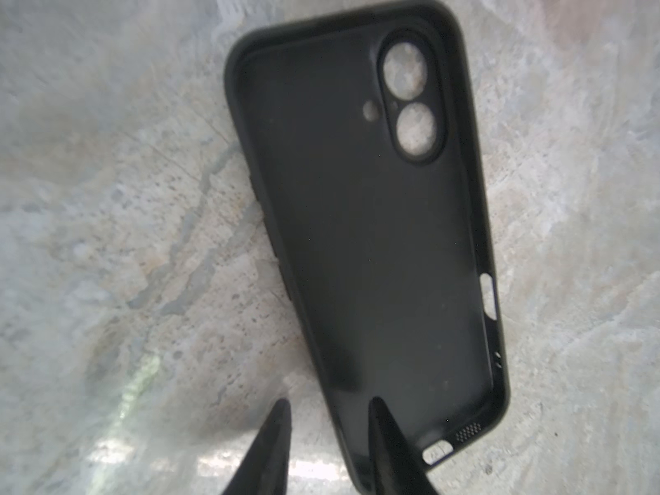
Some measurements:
What's the depth to pixel (113, 111), in cm? Digits only.
8

Estimate the distance between the camera and pixel (346, 85). Give it in cm. Digits only.
9

What is the direct line distance between pixel (631, 438) and pixel (590, 268), in cm? Digits only.
11

i need the depth for pixel (59, 168)
Give it in cm. Digits only.
7

In terms of depth, which comes first from the camera: pixel (631, 438) or pixel (251, 20)?
pixel (251, 20)

Could you estimate how far pixel (114, 332) is from the camera, in cm? Digits only.
8

Next, the distance between pixel (59, 168) and pixel (114, 332). Give it in cm. Digits only.
4

In this picture, how far from the camera is pixel (590, 268), in cm? Digits only.
14

